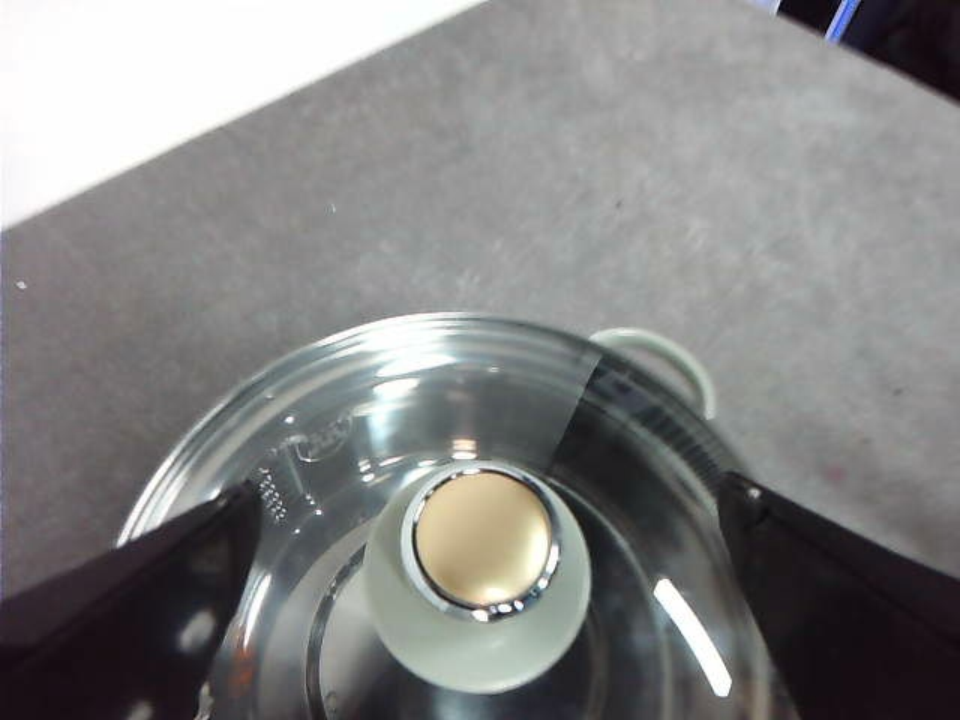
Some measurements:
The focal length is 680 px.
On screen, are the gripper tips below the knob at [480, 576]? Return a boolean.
False
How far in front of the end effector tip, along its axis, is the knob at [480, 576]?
4.4 centimeters
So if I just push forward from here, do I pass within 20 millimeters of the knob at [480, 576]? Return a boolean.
False
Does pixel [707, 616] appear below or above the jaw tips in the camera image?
Below
